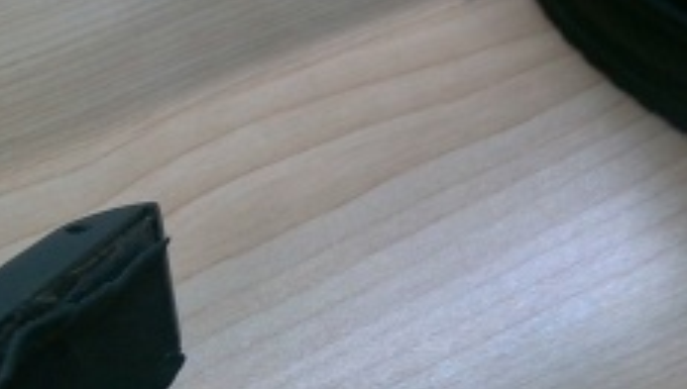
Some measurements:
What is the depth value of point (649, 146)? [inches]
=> Looks like 5.7 in.
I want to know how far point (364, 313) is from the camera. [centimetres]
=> Close to 13.8 cm.
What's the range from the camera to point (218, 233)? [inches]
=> Its depth is about 6.1 in.
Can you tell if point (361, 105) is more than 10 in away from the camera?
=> No.
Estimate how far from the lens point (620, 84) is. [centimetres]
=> 15.2 cm or so.
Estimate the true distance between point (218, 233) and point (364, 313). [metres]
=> roughly 0.040 m
